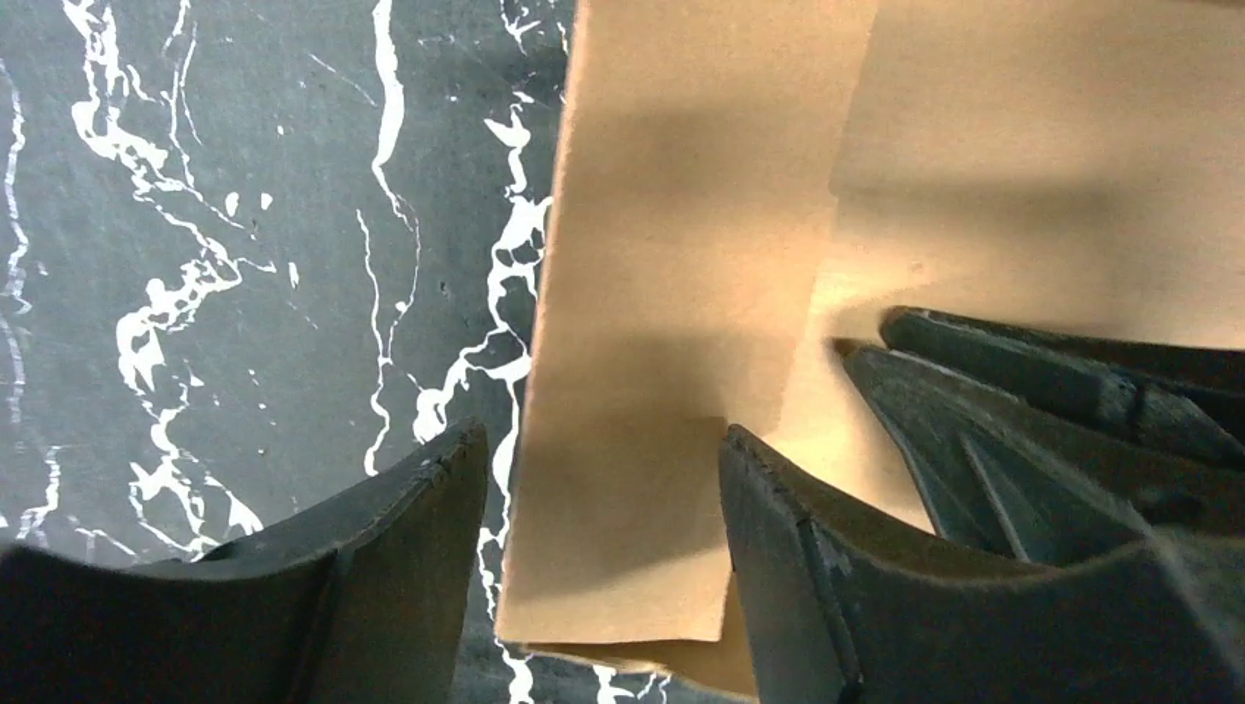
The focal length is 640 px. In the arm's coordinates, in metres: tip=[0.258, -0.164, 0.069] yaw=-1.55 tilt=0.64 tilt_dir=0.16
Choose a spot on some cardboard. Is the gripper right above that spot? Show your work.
Cardboard: at (1040, 165)
Spot straight below the gripper: (601, 433)
Error right in the image ≈ 0.113 m
Error up in the image ≈ 0.063 m
Image right, in the arm's axes = (cos(yaw), sin(yaw)) = (cos(-1.55), sin(-1.55)) = (0.021, -1.000)
Image up, in the arm's axes = (-sin(yaw), cos(yaw)) = (1.000, 0.021)
Move = error right × image right + error up × image up = 0.113 × (0.021, -1.000) + 0.063 × (1.000, 0.021) = (0.065, -0.112) m
Goal = tip + move = (0.258, -0.164) + (0.065, -0.112) = (0.323, -0.276) m
Length of the move = √(0.065² + (-0.112)²) = 0.129 m
Lined up (within 0.02 m)? 0.129 ≥ 0.02, so no
